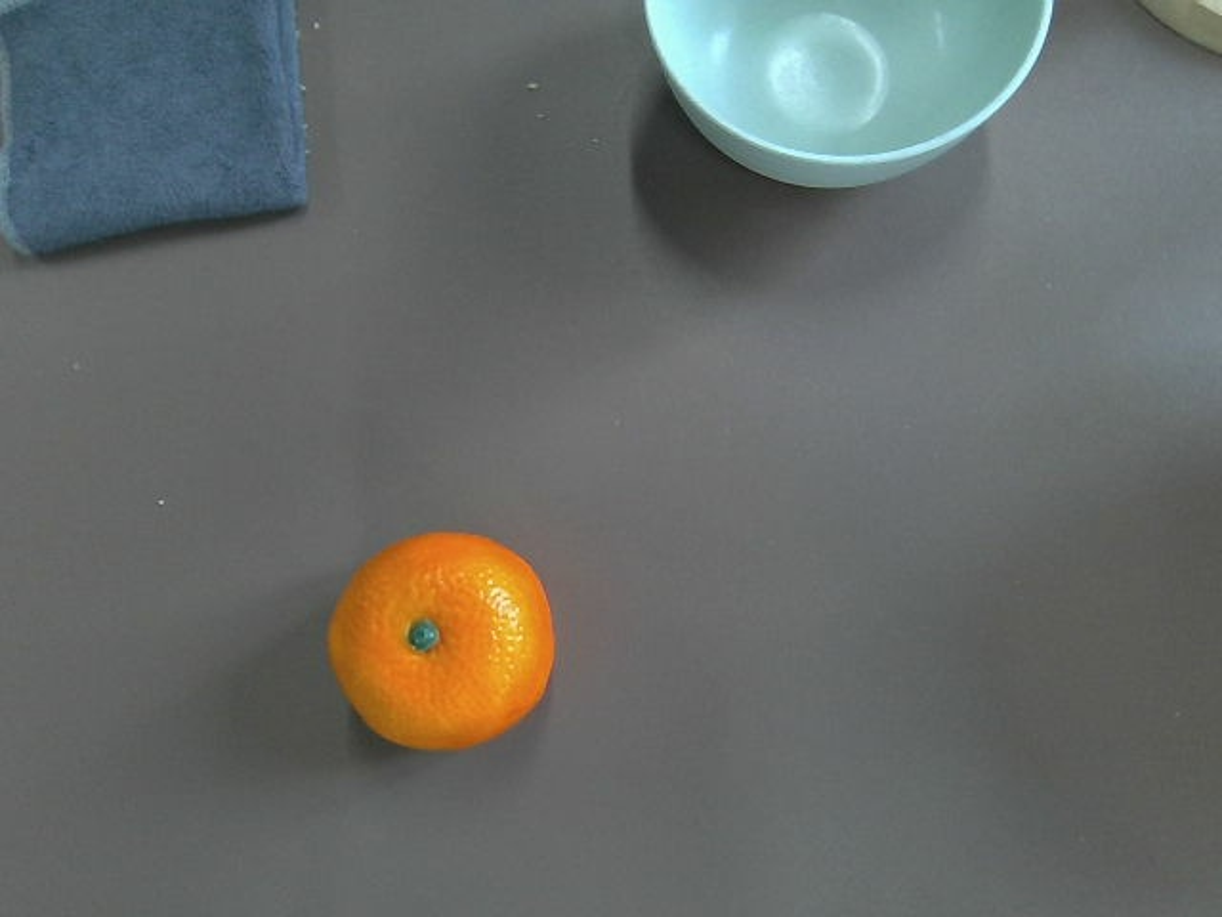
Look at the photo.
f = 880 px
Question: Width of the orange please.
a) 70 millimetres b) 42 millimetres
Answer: a) 70 millimetres

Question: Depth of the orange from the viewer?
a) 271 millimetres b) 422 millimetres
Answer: a) 271 millimetres

